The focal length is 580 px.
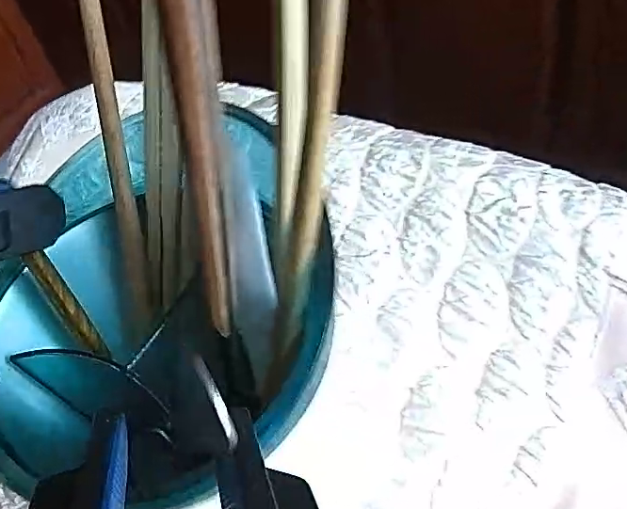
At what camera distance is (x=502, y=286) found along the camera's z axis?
0.232 m

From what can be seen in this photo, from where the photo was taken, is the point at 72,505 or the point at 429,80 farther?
the point at 429,80

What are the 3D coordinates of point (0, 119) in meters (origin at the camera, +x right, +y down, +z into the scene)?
(-0.691, -0.318, 1.150)

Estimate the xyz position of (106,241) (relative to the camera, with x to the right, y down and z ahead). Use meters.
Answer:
(-0.066, -0.005, 0.179)

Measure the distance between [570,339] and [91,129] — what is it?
0.286m

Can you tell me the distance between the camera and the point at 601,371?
0.698 ft

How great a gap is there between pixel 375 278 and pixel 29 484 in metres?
0.164

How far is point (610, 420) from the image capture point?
0.208m

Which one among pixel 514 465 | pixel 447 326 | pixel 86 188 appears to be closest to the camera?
pixel 86 188

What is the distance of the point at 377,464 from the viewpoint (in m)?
0.227

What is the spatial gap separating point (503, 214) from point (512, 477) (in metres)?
0.106

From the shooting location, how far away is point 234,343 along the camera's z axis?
139mm

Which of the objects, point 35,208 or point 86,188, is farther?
point 86,188

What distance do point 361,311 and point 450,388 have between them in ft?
0.168

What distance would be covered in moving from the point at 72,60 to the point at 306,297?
4.143 ft

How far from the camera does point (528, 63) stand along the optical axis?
75.8 cm

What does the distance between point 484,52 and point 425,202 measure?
62.6 centimetres

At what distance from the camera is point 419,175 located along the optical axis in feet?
0.838

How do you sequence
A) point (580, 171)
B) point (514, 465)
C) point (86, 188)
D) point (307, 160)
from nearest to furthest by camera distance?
point (307, 160), point (86, 188), point (514, 465), point (580, 171)

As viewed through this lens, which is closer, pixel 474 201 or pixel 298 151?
pixel 298 151

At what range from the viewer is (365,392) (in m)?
0.243

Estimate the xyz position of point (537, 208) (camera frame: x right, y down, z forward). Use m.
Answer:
(0.096, -0.020, 0.234)

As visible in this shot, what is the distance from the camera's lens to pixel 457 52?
2.633 feet
